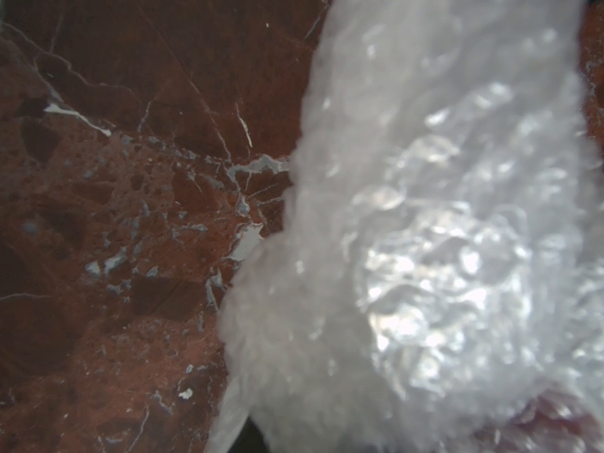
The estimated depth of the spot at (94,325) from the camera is 0.127 m.
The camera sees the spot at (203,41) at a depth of 0.122 m.
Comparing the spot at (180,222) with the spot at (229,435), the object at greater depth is the spot at (180,222).
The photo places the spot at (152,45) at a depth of 0.120 m.
